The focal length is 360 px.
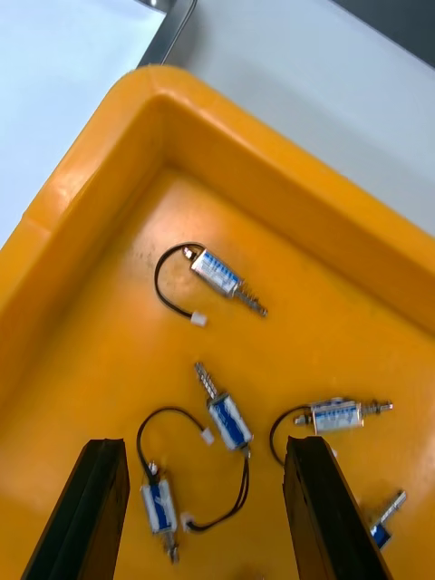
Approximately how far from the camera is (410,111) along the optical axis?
237 mm

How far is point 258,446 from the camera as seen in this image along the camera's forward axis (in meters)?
0.215

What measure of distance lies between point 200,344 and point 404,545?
0.176 meters

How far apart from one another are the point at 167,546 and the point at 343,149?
0.266m

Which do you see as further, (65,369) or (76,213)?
(65,369)

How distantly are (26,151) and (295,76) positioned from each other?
0.586 feet

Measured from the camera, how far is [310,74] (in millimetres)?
233

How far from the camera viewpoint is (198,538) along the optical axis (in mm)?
209

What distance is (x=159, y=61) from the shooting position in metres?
0.194

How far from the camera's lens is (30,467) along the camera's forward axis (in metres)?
0.205

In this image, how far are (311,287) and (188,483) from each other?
0.458 ft

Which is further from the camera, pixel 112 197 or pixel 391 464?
pixel 391 464

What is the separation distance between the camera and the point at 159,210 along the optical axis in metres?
0.219

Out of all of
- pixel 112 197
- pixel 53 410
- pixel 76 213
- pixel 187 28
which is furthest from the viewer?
pixel 187 28

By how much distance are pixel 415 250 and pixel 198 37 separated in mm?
190

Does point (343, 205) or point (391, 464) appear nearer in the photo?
point (343, 205)

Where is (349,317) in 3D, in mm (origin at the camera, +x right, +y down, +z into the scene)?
(88, 23, 223)

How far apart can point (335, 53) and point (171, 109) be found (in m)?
0.146

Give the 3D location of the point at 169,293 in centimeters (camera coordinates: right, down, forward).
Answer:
(-2.4, 0.7, 21.7)

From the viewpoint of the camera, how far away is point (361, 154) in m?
0.232

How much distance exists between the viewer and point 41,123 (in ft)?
0.714

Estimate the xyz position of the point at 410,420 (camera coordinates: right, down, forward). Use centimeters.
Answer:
(12.7, 8.7, 22.2)

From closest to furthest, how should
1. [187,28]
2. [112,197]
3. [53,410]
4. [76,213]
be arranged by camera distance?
[76,213] → [112,197] → [53,410] → [187,28]
